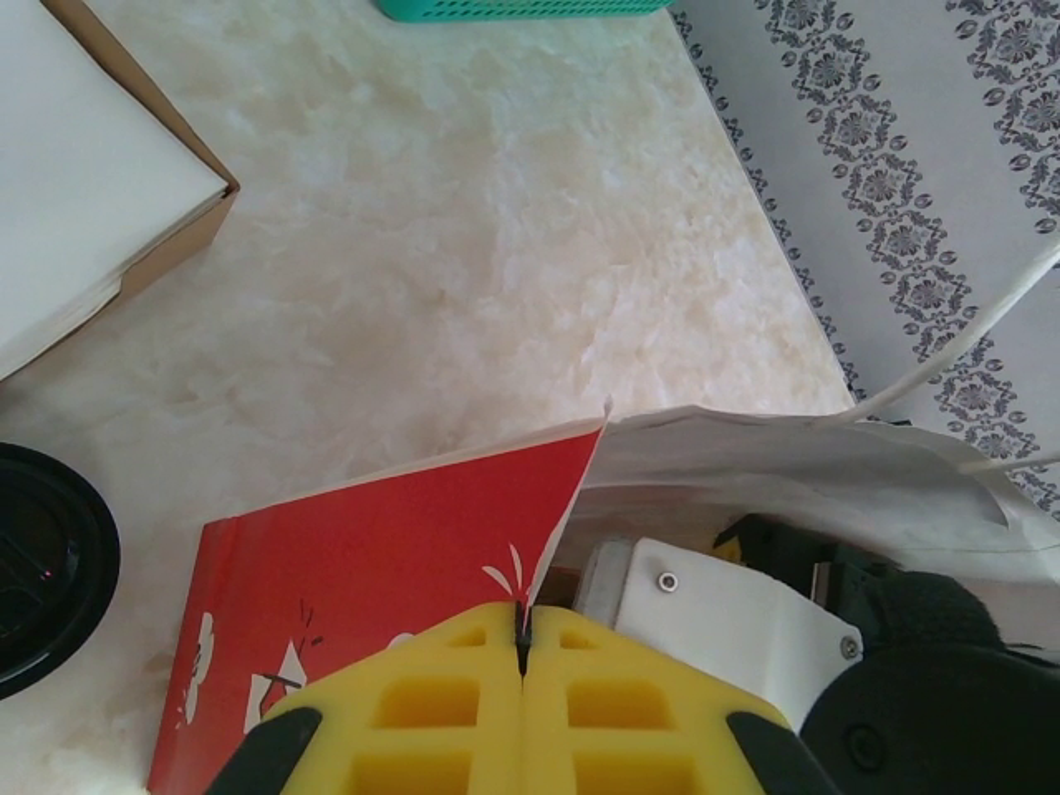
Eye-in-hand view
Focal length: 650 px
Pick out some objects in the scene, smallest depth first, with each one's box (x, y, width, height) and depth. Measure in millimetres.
black plastic lid: [0, 444, 119, 255]; 244 mm
white paper stack: [0, 0, 225, 379]; 254 mm
cardboard box: [40, 0, 200, 320]; 262 mm

